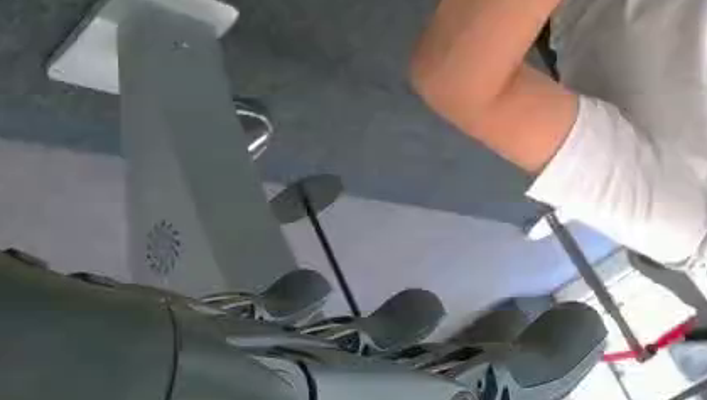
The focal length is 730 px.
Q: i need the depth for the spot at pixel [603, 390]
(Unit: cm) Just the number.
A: 523.2
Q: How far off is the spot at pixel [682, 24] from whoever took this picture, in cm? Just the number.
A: 74.1
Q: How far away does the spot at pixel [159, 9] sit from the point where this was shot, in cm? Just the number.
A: 147.6
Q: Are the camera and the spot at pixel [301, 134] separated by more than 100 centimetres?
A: Yes.
